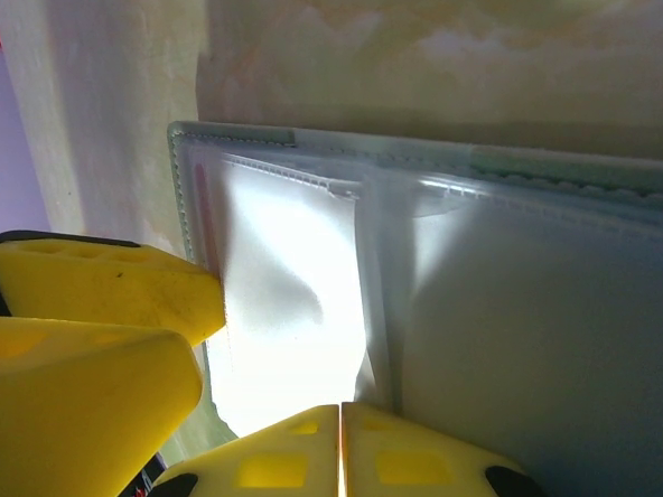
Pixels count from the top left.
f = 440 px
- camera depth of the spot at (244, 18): 99 mm
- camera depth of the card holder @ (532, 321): 56 mm
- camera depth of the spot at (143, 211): 195 mm
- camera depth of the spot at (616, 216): 46 mm
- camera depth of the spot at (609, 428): 52 mm
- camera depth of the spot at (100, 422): 66 mm
